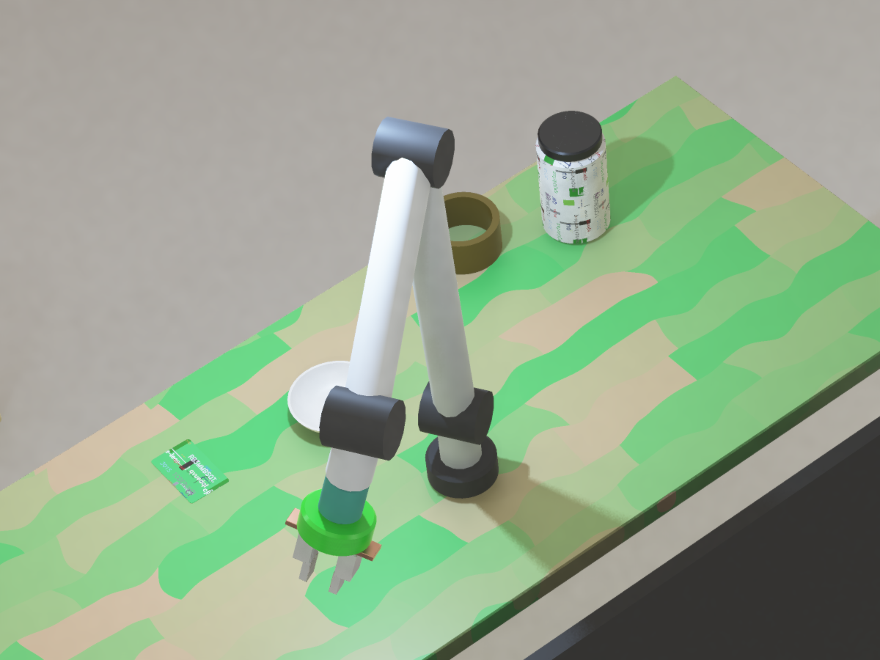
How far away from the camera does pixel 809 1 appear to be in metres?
5.88

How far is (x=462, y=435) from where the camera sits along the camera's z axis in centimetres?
395.0

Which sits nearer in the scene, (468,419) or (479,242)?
(468,419)

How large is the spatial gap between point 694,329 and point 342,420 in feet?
2.61

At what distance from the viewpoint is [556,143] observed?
4.19m

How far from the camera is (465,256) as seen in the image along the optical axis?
4.25 metres

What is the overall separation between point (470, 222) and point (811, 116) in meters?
1.49

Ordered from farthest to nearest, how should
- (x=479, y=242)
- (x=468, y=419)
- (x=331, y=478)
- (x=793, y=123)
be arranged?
(x=793, y=123)
(x=479, y=242)
(x=468, y=419)
(x=331, y=478)

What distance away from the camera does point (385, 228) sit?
358.6 centimetres

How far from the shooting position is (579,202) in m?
4.23

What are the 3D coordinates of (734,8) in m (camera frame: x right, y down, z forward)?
(0.489, -0.534, 5.878)

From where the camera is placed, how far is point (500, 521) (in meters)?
4.00

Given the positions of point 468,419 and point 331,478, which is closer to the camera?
point 331,478

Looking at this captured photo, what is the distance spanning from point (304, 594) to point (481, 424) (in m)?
0.27

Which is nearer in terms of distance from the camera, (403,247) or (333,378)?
(403,247)

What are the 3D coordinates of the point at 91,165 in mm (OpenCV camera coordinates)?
(-565, -267, 5742)

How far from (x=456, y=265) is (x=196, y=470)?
422mm

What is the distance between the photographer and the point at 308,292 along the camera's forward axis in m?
5.50

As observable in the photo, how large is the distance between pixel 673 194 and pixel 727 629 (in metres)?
0.66

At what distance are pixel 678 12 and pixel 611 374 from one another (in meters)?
1.85

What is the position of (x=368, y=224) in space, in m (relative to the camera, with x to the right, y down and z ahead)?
(-0.113, -0.166, 5.596)

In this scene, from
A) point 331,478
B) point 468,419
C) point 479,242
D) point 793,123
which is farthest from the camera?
point 793,123

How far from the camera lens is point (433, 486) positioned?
4030 mm
